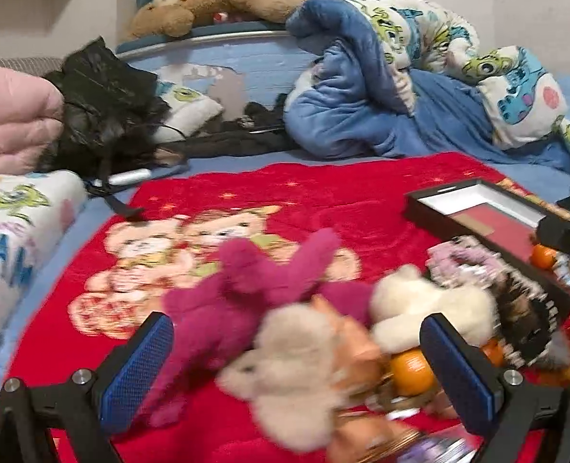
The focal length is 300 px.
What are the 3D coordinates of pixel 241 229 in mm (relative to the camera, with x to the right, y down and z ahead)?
(-66, -3, 440)

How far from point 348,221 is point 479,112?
77.4 cm

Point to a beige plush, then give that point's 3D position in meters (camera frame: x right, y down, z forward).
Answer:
[296, 369], at (0.006, 0.081, 0.158)

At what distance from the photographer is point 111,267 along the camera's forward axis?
34.8 cm

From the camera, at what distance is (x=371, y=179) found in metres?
0.612

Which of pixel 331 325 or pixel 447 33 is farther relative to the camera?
pixel 447 33

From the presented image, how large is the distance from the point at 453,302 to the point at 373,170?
20.55 inches

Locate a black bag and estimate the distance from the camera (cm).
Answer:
(105, 106), 71.1 cm

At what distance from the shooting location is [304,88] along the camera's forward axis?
0.863 metres

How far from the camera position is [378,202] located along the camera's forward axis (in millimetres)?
508

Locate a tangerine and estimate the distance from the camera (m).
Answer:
[413, 372], 0.172 m

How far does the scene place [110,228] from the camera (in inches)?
17.71

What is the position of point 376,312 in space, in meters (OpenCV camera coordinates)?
(0.073, 0.066, 0.221)

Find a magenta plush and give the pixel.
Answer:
(243, 298)

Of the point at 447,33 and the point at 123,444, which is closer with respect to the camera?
the point at 123,444

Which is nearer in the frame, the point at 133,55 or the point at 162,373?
the point at 162,373

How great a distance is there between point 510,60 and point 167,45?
4.600 feet

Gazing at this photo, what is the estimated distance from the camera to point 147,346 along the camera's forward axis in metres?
0.086

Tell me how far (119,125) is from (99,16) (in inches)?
34.40

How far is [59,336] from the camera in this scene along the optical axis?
0.729ft

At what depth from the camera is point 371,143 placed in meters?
0.819
